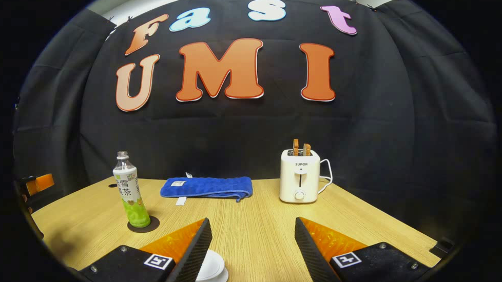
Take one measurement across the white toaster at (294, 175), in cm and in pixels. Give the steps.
Physical size ≈ 13.9 cm
Edge pixels: (280, 175), (319, 176)
Size in pixels = √((319 − 280)² + (176 − 175)²) = 39 px
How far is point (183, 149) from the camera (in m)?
0.806
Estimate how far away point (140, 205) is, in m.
0.350
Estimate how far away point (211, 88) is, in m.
0.750
